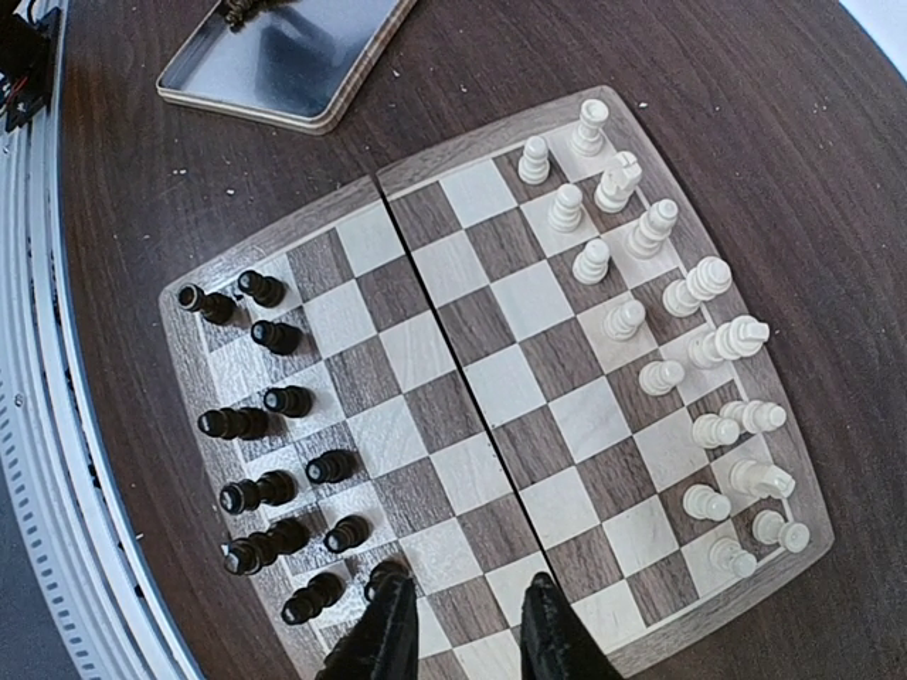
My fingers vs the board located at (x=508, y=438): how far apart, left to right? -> Right by 1.9 centimetres
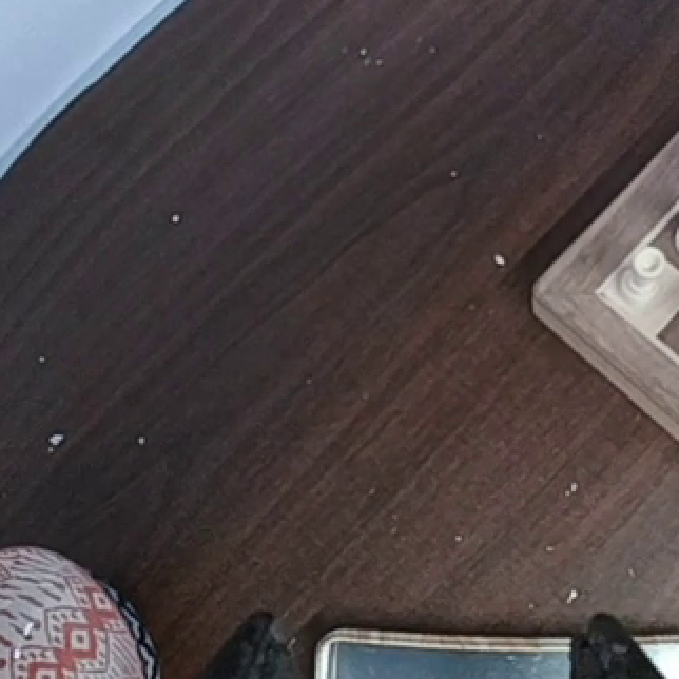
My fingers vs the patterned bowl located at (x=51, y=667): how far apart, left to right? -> Left by 18.8 centimetres
